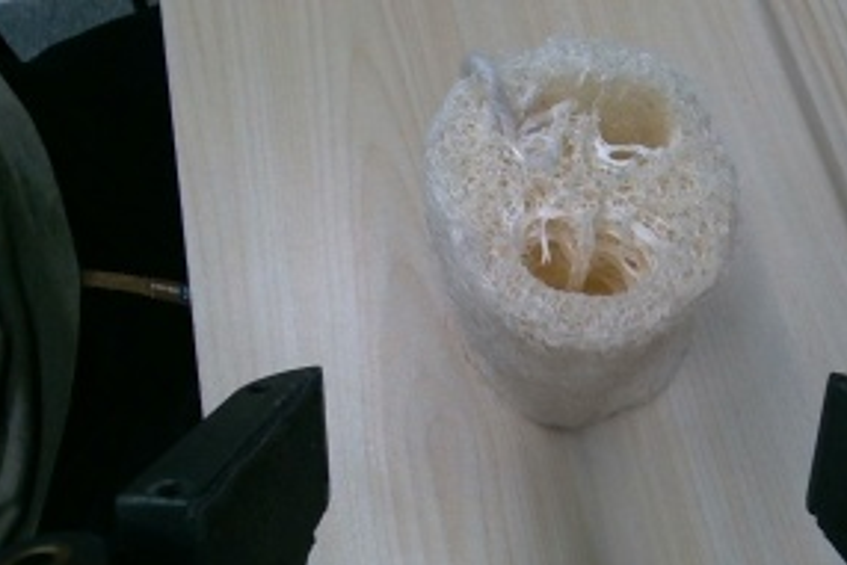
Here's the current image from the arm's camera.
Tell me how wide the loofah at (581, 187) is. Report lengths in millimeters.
The loofah at (581, 187): about 55 mm.
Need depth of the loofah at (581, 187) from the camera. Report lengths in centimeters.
The camera is 11.7 cm from the loofah at (581, 187).
